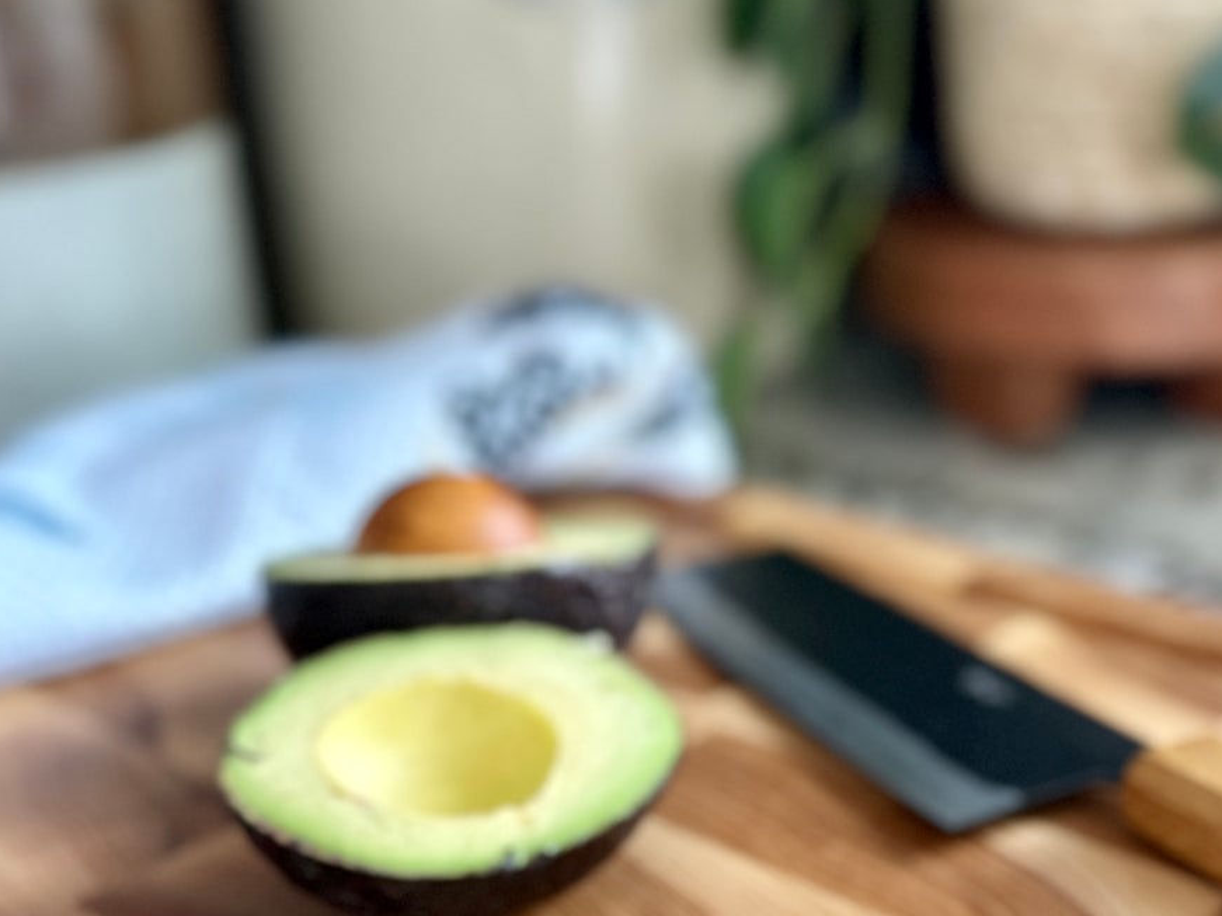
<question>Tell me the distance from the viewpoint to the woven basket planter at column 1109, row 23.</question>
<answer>851 millimetres</answer>
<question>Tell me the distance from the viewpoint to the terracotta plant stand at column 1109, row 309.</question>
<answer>870 millimetres</answer>
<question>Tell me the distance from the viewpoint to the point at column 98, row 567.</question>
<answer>725 millimetres</answer>
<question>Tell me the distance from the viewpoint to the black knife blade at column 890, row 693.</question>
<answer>653 millimetres</answer>
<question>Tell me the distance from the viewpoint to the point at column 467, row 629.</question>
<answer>608 millimetres</answer>
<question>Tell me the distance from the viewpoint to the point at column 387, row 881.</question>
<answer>548 millimetres</answer>
